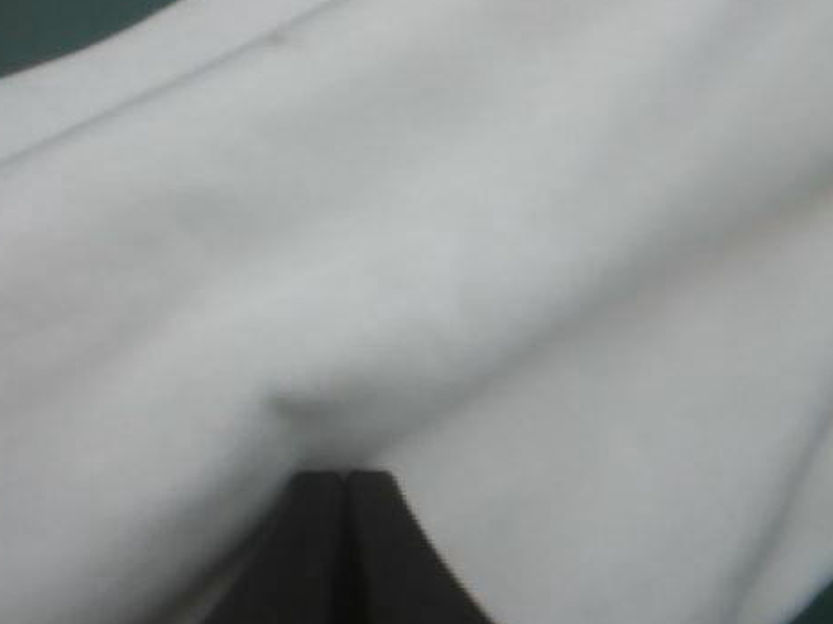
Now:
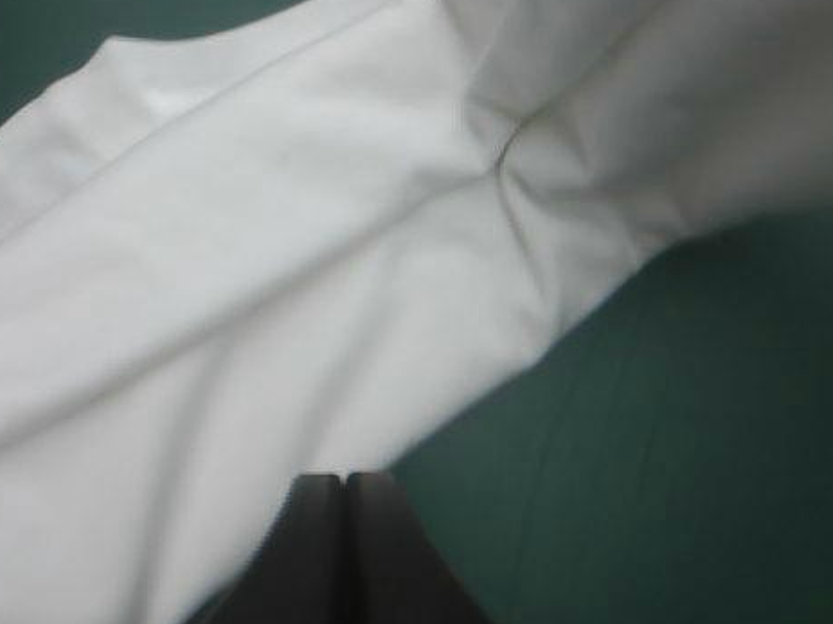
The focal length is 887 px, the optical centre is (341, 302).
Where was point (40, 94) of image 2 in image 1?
out of view
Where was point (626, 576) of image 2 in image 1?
out of view
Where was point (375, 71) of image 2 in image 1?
[206, 254]
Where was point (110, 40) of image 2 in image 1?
out of view
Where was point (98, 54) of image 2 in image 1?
out of view
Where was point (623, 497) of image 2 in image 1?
out of view
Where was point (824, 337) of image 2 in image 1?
out of view
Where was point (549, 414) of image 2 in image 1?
out of view
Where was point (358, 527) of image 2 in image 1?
on the gripper
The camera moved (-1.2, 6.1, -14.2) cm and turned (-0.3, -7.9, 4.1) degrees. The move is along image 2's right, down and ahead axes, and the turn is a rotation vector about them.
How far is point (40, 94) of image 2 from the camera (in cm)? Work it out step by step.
Same point in image 1: out of view, so can't triangulate
Estimated depth ≈ 26.7 cm
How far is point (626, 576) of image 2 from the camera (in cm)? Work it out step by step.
Same point in image 1: out of view, so can't triangulate
Estimated depth ≈ 26.5 cm
